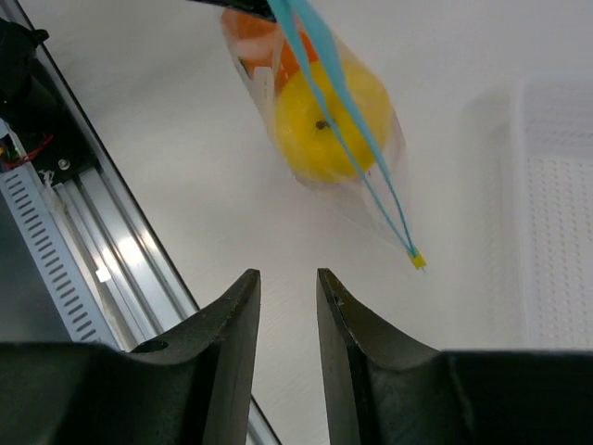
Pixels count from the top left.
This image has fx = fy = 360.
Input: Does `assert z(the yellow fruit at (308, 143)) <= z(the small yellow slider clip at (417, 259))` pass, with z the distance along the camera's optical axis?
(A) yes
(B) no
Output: A
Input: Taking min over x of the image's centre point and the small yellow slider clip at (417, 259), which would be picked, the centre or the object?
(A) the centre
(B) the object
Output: A
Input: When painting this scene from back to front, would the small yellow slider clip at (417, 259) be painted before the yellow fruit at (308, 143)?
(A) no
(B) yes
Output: B
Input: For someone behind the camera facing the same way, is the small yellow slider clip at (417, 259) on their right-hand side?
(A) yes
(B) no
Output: A
